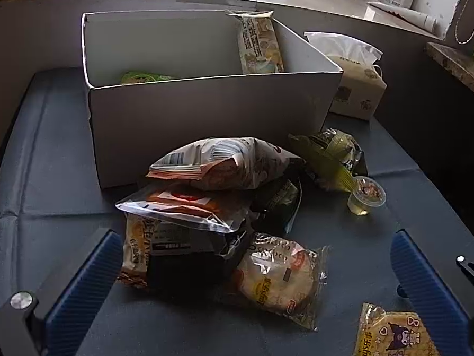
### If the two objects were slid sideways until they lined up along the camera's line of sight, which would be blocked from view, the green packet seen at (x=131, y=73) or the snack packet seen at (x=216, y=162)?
the green packet

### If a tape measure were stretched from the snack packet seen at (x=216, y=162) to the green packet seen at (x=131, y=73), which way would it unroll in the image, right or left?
left

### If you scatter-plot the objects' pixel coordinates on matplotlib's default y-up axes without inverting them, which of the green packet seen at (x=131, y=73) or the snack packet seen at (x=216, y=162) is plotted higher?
the snack packet

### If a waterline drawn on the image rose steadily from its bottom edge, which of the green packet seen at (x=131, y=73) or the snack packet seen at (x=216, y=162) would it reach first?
the snack packet

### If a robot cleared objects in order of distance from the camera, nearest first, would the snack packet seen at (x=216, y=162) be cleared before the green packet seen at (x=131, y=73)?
yes

